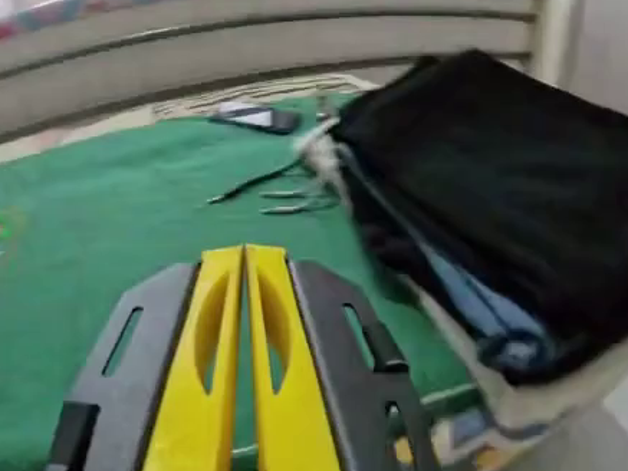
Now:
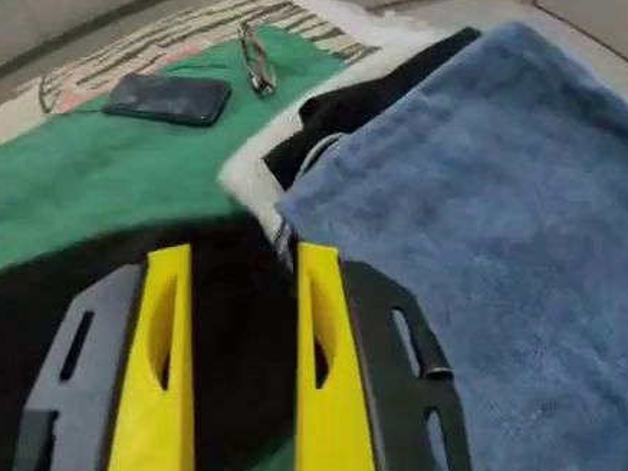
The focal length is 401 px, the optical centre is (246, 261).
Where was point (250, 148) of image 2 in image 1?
[316, 131]
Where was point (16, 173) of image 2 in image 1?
[132, 144]
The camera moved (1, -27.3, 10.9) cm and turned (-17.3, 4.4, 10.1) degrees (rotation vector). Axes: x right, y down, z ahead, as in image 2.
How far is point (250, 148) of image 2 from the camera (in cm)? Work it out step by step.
In image 1: (316, 131)
Lens distortion: small
Corrected for the turn = (316, 131) rotated by (17.3, -4.4, -10.1) degrees = (254, -30)
Shift in y = -30 − 148 = -178 px
Pixels from centre = -30 − 261 = -291 px
Depth = (focal length × move down − pixels from centre × move ahead) ÷ shift = (401 × (-27.3) − (-291) × 10.9) ÷ (-178) = (-10947.3 − (-3171.9)) ÷ (-178) = -7775.4 ÷ (-178) = 43.7 cm
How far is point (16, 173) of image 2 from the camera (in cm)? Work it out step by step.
In image 1: (132, 144)
Lens distortion: too large to triangulate
Depth ≈ 55.8 cm
